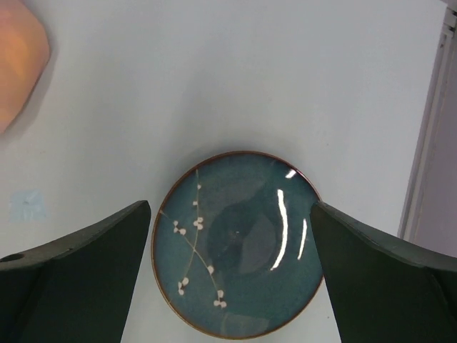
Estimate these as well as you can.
Distance from the jaw tips to the dark blue-green plate located at (243, 286) along the approach axis?
2.4 centimeters

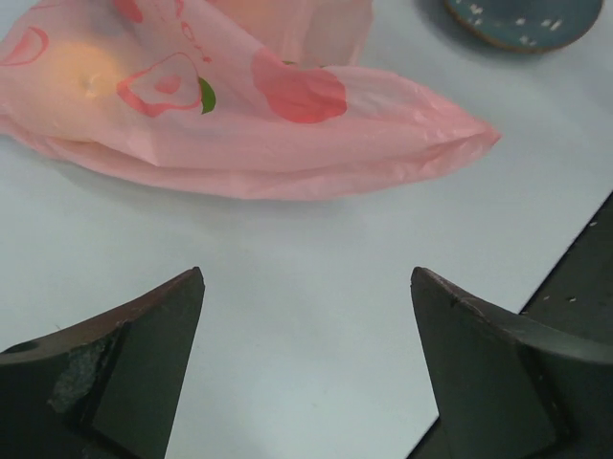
Distance from the jaw tips to the yellow-orange fruit located at (84, 72) along the approach axis?
23.0 centimeters

